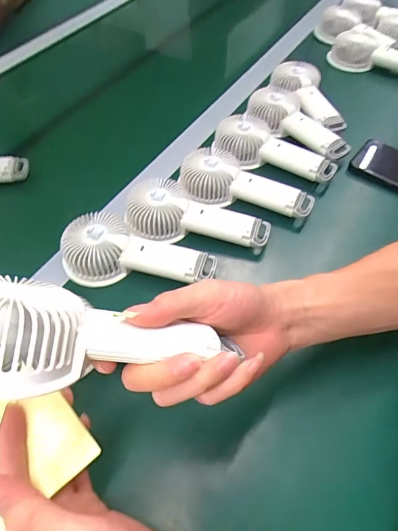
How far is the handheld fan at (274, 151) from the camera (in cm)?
52.9
